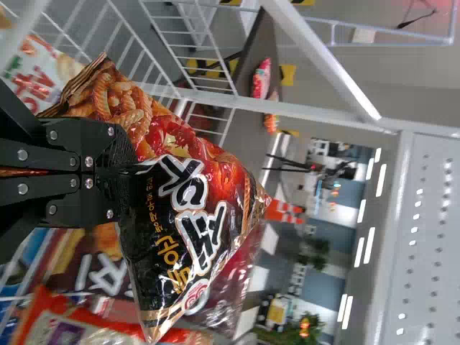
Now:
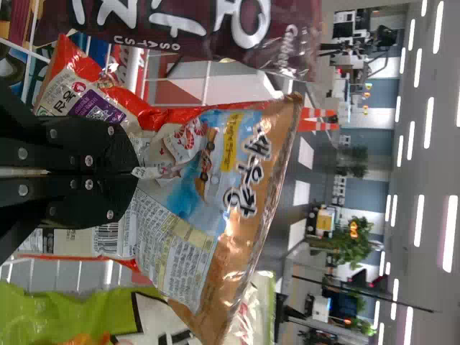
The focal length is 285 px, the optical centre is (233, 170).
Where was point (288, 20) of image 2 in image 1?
[221, 296]
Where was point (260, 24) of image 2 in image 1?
[201, 300]
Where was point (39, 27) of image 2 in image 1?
[51, 281]
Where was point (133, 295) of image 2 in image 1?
out of view
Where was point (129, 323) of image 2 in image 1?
out of view
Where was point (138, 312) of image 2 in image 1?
out of view
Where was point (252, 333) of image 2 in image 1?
out of view
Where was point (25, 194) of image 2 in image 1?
on the gripper
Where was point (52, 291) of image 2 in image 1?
out of view
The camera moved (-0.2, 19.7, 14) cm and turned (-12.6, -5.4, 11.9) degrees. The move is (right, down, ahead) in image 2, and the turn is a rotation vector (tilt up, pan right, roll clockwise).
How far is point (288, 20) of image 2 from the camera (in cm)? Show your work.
Match in image 1: (221, 296)
Lens distortion: small
Corrected for the turn = (221, 296) rotated by (12.6, 5.4, -11.9) degrees = (266, 225)
Parallax in y = 225 − 20 = 205 px
Pixels from centre = 225 − 170 = 55 px
Depth = (focal length × move down − pixels from centre × move ahead) / parallax = (285 × 19.7 − 55 × 14) / 205 = (5614.5 − 770) / 205 = 4844.5 / 205 = 23.6 cm
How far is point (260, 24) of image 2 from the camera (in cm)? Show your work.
Match in image 1: (201, 300)
Lens distortion: small
Corrected for the turn = (201, 300) rotated by (12.6, 5.4, -11.9) degrees = (248, 231)
Parallax in y = 231 − 24 = 207 px
Pixels from centre = 231 − 170 = 61 px
Depth = (focal length × move down − pixels from centre × move ahead) / parallax = (285 × 19.7 − 61 × 14) / 207 = (5614.5 − 854) / 207 = 4760.5 / 207 = 23.0 cm
